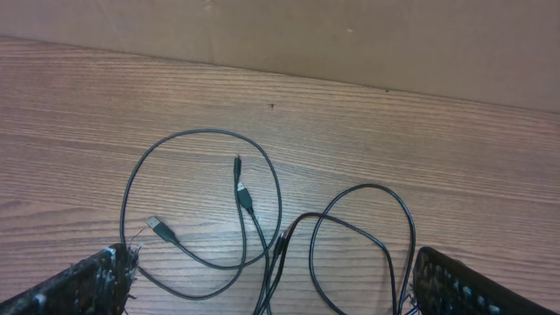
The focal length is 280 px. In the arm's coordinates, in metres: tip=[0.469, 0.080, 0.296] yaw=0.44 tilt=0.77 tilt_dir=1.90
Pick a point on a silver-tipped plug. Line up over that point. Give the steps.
Silver-tipped plug: pixel (157, 228)
Spot straight below the gripper: (254, 256)
Gap right in the picture: about -0.130 m
Gap up in the picture: about 0.034 m
Picture right, in the arm's axes = (cos(yaw), sin(yaw)) = (cos(0.44), sin(0.44)) = (0.905, 0.426)
Picture up, in the arm's axes = (-sin(yaw), cos(yaw)) = (-0.426, 0.905)
Move = gap right * picture right + gap up * picture up = -0.130 * (0.905, 0.426) + 0.034 * (-0.426, 0.905) = (-0.132, -0.025) m
New position = tip + move = (0.469, 0.080) + (-0.132, -0.025) = (0.337, 0.055) m
Length of the move = sqrt((-0.132)^2 + (-0.025)^2) = 0.134 m
Already lined up (within 0.02 m)? 0.134 >= 0.02, so no
